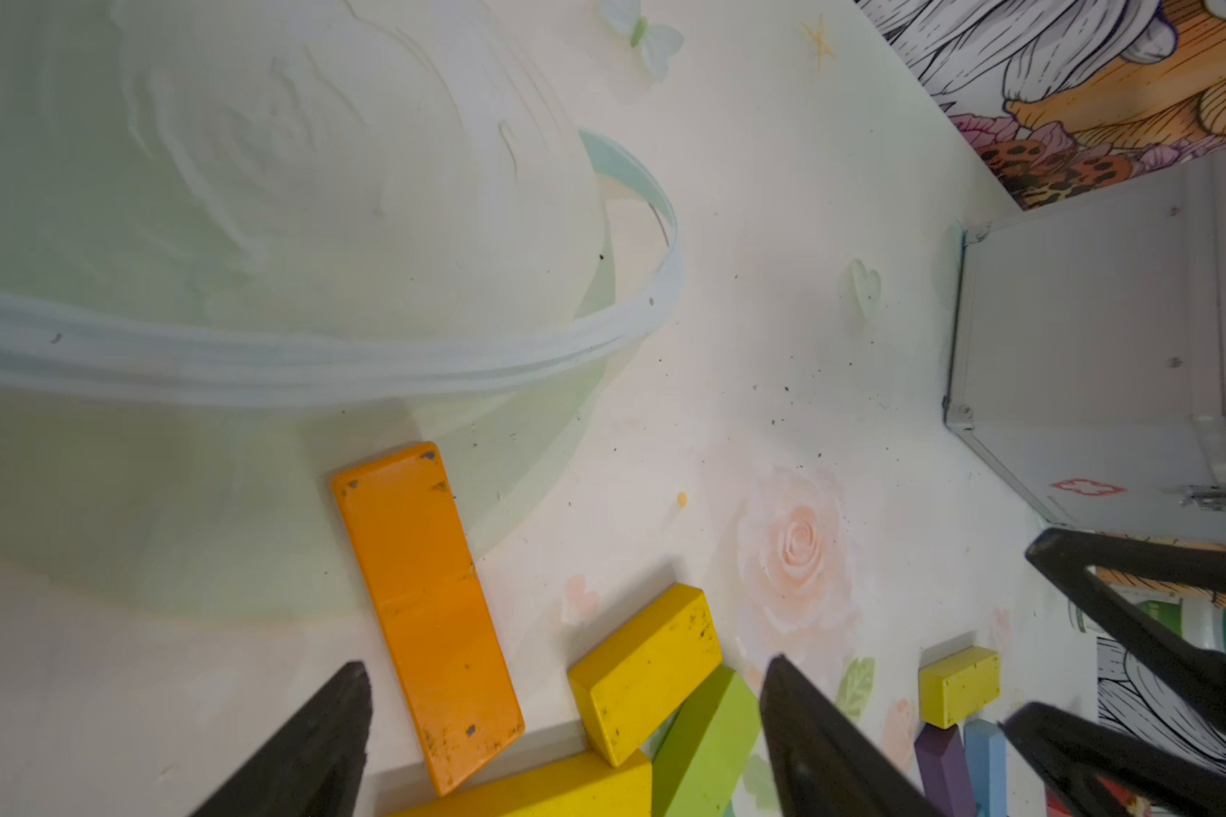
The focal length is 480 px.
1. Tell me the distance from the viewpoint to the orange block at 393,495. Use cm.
about 13.7 centimetres
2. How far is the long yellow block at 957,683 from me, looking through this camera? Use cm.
about 31.4 centimetres
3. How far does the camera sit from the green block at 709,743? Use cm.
about 19.7 centimetres
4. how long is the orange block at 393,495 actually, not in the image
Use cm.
about 9.2 centimetres
